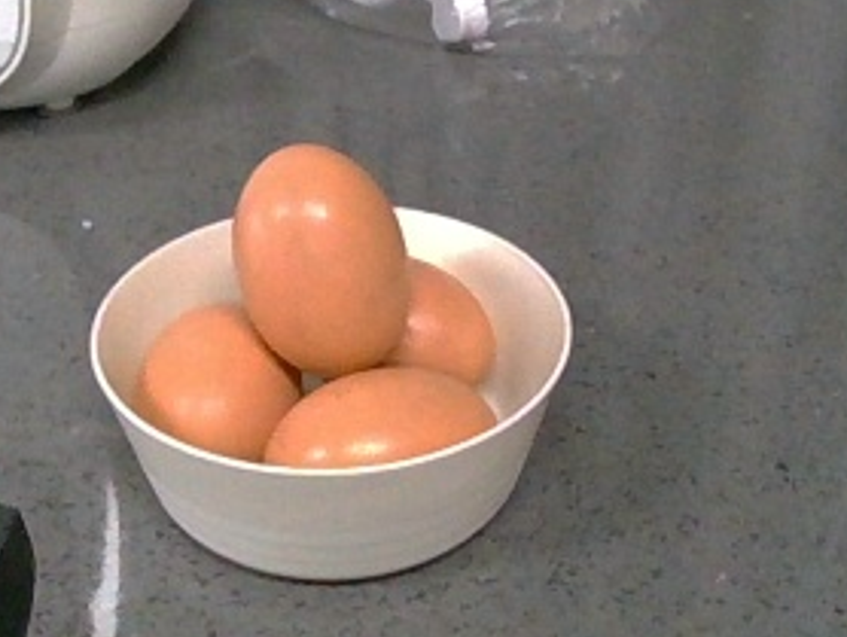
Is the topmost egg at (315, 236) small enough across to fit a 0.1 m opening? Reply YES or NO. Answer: YES
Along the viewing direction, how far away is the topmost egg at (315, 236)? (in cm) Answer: The topmost egg at (315, 236) sits about 28.9 cm away.
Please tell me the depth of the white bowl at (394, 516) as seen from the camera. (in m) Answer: 0.272 m or so.
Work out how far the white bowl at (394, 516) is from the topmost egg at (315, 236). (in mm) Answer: I'd say 68 mm.
